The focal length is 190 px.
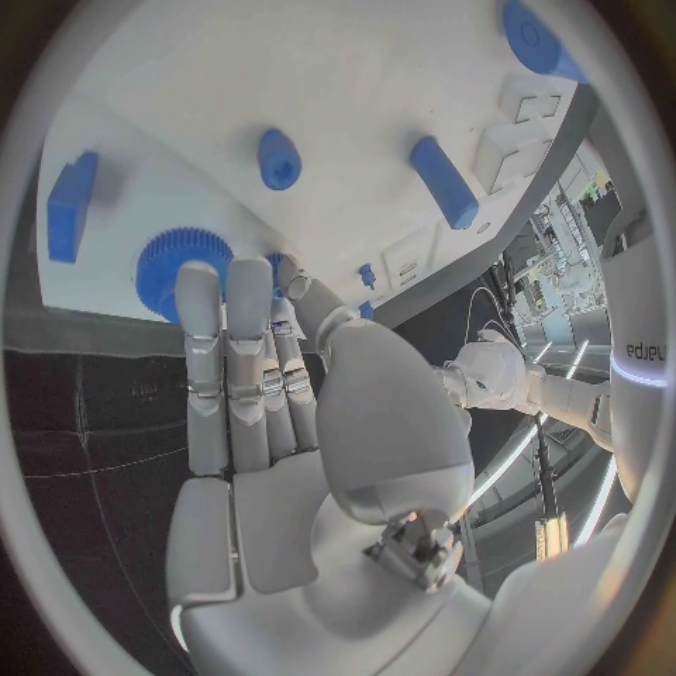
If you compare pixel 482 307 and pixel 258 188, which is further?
pixel 482 307

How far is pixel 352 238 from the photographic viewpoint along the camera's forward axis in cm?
13.4

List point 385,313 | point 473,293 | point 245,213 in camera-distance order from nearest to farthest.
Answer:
1. point 245,213
2. point 385,313
3. point 473,293

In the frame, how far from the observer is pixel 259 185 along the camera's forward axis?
0.062 m

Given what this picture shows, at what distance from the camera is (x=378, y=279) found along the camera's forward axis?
9.26 inches

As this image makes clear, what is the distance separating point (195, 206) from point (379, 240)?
0.464 ft

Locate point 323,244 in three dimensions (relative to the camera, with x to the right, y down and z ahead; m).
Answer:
(-0.006, -0.051, 0.123)

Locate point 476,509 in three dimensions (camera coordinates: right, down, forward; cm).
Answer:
(203.8, 193.7, 178.9)

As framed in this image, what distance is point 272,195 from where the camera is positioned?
0.069 m

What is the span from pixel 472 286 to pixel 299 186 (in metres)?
0.849

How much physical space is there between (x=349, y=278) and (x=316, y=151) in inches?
5.59

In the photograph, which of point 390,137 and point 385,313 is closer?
point 390,137

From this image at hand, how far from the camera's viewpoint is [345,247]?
143mm

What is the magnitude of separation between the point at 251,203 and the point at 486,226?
0.284m

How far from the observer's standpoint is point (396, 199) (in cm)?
10.3

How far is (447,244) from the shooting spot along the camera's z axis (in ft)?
0.661

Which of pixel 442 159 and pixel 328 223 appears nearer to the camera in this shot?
pixel 442 159

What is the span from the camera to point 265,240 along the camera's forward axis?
0.347 feet

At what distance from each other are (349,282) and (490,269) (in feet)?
2.630

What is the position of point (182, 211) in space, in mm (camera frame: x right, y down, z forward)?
(-68, -46, 63)

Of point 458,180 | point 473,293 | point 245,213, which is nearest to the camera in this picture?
point 458,180

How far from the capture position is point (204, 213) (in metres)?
0.071
